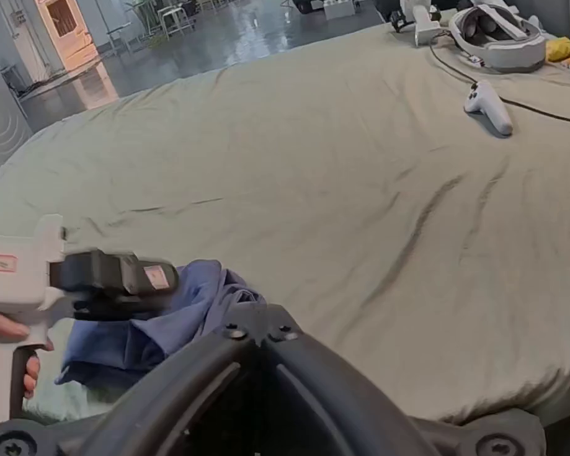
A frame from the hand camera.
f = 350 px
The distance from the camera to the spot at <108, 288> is 26.0 cm.
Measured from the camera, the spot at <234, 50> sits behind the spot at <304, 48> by 220.7 cm.
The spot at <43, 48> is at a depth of 584.5 cm.
